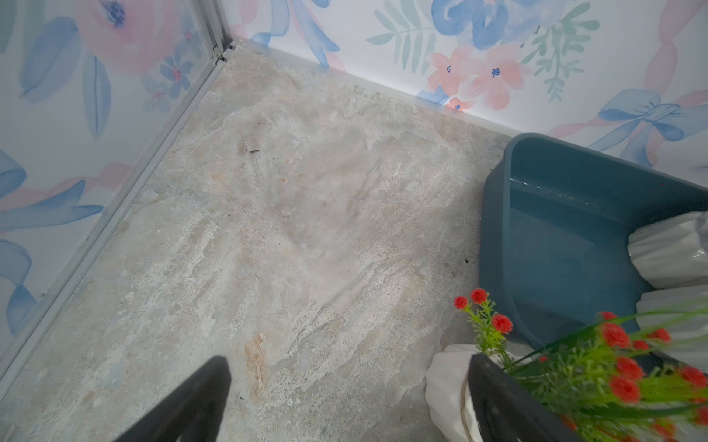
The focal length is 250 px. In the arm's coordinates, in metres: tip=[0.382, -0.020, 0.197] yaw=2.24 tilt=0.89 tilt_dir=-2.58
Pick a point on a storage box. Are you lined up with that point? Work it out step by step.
Storage box: pixel (497, 229)
Where the gripper would land if lowered vertically: (327, 350)
Offset right in the image ≈ 0.182 m
Offset up in the image ≈ 0.114 m
Image right, in the arm's axes = (cos(yaw), sin(yaw)) = (cos(2.24), sin(2.24)) = (-0.620, 0.784)
Image up, in the arm's axes = (-sin(yaw), cos(yaw)) = (-0.784, -0.620)
Move = offset right × image right + offset up × image up = 0.182 × (-0.620, 0.784) + 0.114 × (-0.784, -0.620) = (-0.202, 0.072) m
Target = tip + move = (0.382, -0.020) + (-0.202, 0.072) = (0.180, 0.052) m
Distance to move = √((-0.202)² + 0.072²) = 0.214 m
Lined up (within 0.02 m)? 0.214 ≥ 0.02, so no
